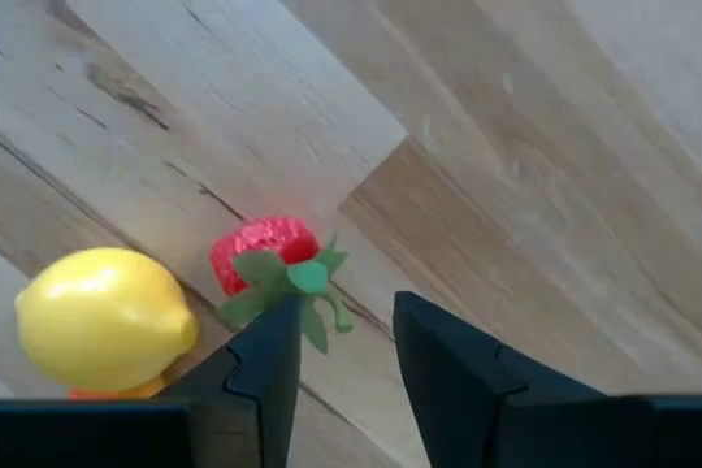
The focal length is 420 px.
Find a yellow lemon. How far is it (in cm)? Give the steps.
Location: (104, 319)
Endpoints: (52, 378), (164, 266)
Apparent size = sqrt((164 - 52)**2 + (378 - 266)**2) = 158 px
Real size ~ 4.6 cm
Distance from the camera = focal length * real size / apparent size = 420 * 4.6 / 158 = 12.2 cm
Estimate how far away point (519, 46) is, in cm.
11.4
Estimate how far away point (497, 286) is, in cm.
13.6
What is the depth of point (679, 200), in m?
0.121
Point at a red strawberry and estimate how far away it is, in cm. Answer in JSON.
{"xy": [267, 258], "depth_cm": 12.3}
